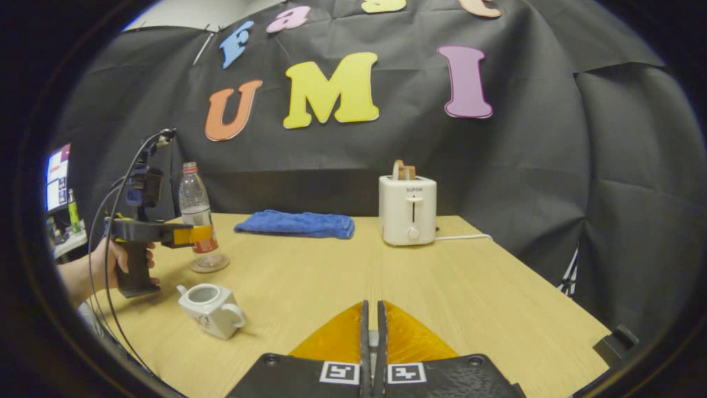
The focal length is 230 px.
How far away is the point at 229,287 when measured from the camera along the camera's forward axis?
0.311 meters

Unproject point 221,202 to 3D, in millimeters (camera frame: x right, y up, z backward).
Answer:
(-591, -11, -866)

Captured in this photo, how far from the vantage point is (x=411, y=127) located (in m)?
0.639

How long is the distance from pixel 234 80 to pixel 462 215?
1196 mm

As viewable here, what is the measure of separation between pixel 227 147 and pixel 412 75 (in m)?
0.794

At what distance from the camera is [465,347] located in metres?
0.163

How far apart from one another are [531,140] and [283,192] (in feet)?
2.884

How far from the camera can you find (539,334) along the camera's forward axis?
0.453 feet

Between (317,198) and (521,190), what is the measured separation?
27.11 inches

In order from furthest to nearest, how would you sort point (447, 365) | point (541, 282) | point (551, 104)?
point (551, 104) → point (541, 282) → point (447, 365)

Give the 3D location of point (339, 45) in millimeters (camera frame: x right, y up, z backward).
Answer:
(-75, 672, -665)

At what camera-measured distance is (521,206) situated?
56.5 cm

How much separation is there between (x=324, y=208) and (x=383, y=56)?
25.76 inches

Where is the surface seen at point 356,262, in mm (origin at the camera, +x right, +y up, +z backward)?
(5, -144, -426)

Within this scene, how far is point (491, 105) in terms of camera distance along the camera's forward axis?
1.750 ft

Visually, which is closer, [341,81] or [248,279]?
[248,279]

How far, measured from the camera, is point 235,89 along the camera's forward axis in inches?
31.95

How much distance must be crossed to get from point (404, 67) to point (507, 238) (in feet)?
2.430

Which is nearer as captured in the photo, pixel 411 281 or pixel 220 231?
pixel 411 281

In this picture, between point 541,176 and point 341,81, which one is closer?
point 541,176

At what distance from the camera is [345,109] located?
2.295 ft

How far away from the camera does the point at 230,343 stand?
0.176m

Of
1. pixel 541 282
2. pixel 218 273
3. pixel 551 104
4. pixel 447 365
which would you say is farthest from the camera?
pixel 551 104
